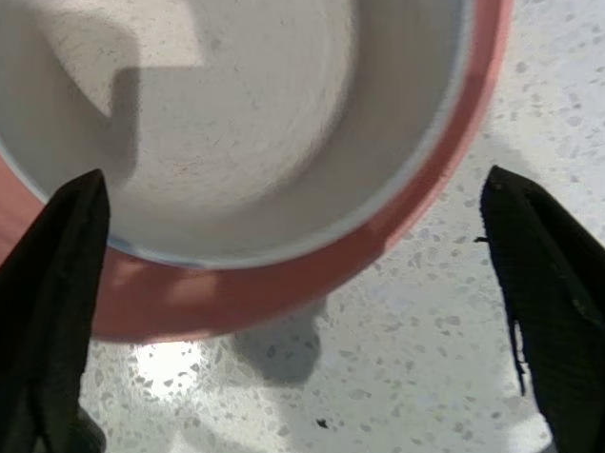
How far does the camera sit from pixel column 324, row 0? 20.2 centimeters
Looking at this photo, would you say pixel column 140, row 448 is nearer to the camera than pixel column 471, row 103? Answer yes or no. No
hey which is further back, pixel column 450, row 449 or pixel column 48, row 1 Pixel column 450, row 449
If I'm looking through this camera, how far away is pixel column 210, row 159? 20.4 centimeters
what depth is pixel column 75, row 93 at 19.4 centimeters
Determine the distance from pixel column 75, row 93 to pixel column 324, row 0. 8.6 centimeters
